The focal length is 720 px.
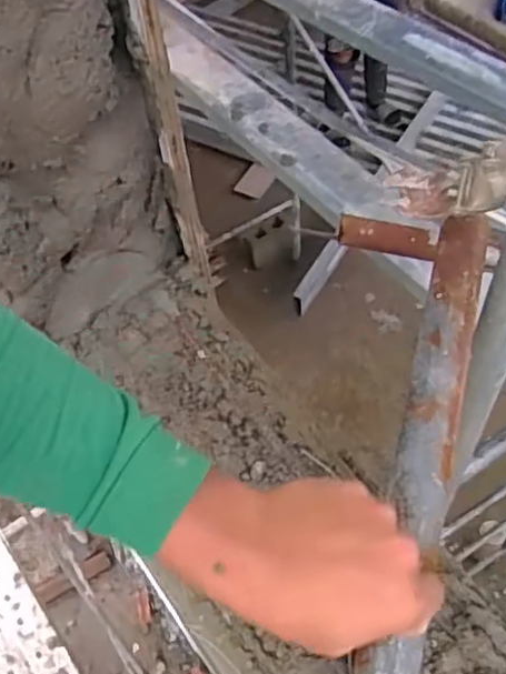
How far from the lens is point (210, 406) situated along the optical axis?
2.218ft

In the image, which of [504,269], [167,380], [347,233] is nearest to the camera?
[504,269]

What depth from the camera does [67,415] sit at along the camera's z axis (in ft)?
1.19

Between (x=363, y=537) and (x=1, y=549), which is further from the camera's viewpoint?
(x=1, y=549)

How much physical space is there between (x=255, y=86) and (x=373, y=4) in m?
0.41

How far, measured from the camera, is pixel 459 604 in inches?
22.48

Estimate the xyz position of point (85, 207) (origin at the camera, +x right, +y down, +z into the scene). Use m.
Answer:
(-0.153, -0.118, 0.663)

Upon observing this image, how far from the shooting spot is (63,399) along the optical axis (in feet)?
1.20

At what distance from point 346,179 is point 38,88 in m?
1.17

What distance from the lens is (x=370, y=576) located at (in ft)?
1.22

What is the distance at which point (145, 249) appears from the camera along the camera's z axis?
0.74 metres

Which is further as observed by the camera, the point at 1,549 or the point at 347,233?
the point at 1,549

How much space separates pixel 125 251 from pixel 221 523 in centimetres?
41.6

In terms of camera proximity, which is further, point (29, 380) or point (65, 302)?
point (65, 302)

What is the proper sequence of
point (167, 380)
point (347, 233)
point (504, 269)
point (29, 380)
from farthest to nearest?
point (347, 233)
point (167, 380)
point (504, 269)
point (29, 380)

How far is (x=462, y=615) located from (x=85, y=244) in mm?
472

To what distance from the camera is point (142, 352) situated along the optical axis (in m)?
0.73

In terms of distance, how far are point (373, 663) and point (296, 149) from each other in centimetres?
144.4

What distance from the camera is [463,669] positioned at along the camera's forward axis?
54.3 centimetres

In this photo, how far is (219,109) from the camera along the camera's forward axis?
1.85 m

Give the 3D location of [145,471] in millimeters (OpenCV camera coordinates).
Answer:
(-56, 69, 368)

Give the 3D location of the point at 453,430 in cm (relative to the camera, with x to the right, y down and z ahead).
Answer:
(17.0, 7.9, 60.5)

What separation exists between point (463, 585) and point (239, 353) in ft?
0.99
